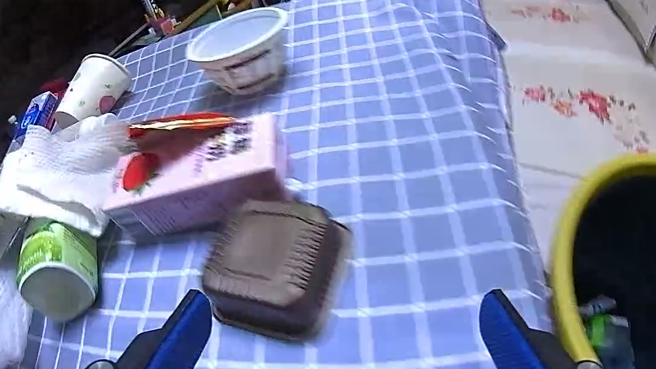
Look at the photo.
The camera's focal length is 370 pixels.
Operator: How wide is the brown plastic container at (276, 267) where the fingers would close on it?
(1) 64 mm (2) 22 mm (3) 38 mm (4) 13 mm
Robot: 1
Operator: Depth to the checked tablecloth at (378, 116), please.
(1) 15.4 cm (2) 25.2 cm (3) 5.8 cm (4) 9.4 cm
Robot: 2
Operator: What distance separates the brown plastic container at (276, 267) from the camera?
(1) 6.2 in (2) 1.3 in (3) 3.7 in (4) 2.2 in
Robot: 1
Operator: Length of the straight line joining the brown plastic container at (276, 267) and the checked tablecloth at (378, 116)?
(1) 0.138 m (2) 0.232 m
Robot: 1
